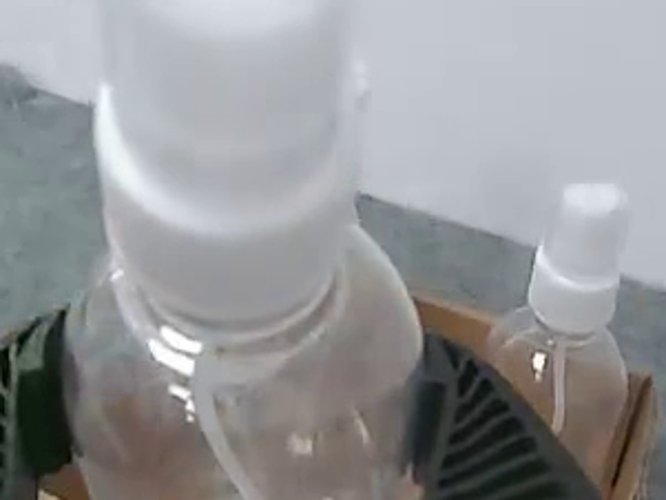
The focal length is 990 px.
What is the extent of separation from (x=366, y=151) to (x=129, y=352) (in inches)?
17.63

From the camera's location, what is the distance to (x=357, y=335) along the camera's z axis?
0.114 meters

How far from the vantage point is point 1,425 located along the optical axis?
10.7 centimetres

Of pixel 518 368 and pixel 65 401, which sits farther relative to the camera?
pixel 518 368

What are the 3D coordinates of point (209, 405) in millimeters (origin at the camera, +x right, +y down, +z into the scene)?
(-14, 17, 110)

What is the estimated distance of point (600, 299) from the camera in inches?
11.34

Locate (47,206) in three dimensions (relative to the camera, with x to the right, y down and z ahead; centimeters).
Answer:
(-15.1, -2.2, 51.8)

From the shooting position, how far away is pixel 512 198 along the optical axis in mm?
523

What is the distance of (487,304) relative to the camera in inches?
18.79

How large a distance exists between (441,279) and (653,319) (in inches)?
3.83

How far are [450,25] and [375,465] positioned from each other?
404 mm

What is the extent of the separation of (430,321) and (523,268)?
13.1 centimetres

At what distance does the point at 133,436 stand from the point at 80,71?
0.546m

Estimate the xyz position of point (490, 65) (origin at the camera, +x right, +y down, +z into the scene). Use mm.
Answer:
(78, -92, 497)

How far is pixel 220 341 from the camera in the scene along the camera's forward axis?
0.105 metres

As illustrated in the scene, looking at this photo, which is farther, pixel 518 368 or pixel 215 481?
pixel 518 368

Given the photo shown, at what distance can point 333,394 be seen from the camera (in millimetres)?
113

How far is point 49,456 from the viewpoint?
0.117 meters

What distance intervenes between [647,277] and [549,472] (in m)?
0.427

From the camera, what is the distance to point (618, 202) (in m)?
0.276
